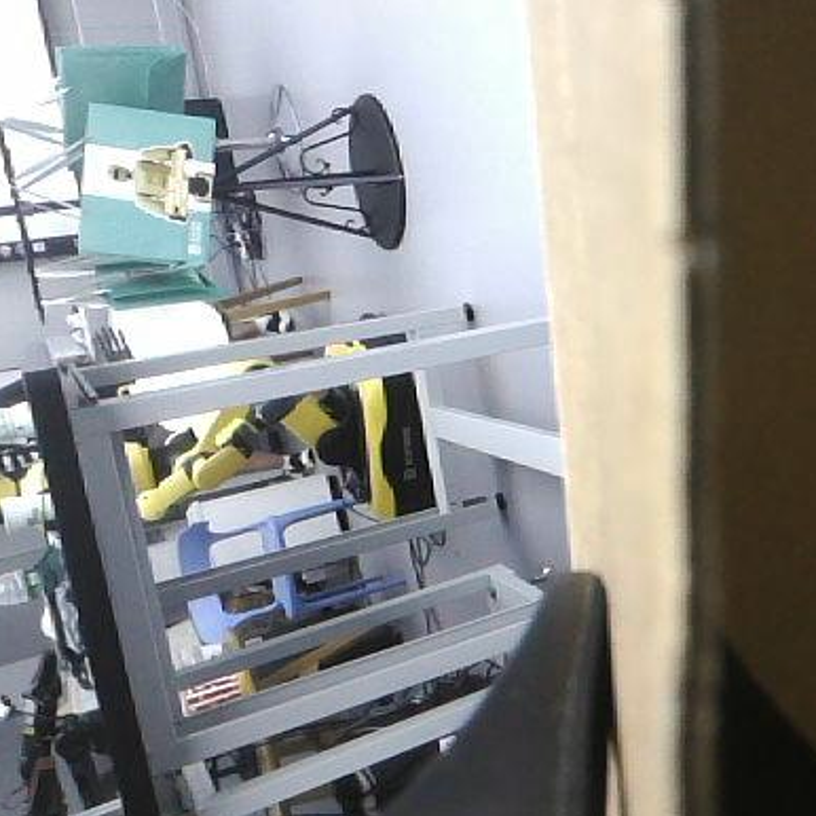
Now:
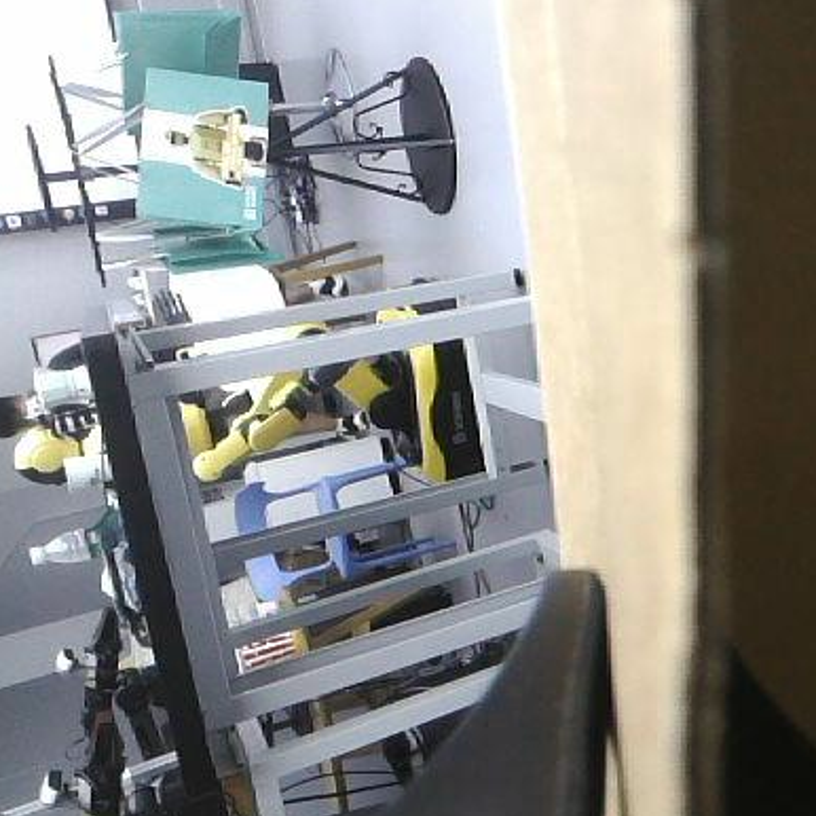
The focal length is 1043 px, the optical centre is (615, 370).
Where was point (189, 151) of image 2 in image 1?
[132, 186]
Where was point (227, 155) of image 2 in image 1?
[171, 190]
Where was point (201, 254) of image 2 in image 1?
[144, 290]
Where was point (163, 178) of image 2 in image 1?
[106, 214]
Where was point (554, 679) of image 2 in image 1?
on the gripper
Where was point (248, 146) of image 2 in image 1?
[193, 182]
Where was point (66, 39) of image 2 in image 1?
[5, 74]
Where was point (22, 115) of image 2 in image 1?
out of view
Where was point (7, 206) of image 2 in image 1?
out of view
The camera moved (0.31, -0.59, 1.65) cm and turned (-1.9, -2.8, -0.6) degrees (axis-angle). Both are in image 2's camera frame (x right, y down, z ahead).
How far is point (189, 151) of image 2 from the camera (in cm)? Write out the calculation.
Match in image 1: (132, 186)
Lens distortion: small
Without the rotation = (132, 186) rotated by (1.9, 2.8, 0.6) degrees = (192, 150)
Shift in x = 192 − 189 = 3 px, too small to triangulate
Estimated depth ≈ 346.3 cm
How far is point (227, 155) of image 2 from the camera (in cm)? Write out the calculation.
Match in image 1: (171, 190)
Lens distortion: small
Without the rotation = (171, 190) rotated by (1.9, 2.8, 0.6) degrees = (230, 154)
Shift in x = 230 − 227 = 3 px, too small to triangulate
Estimated depth ≈ 350.8 cm
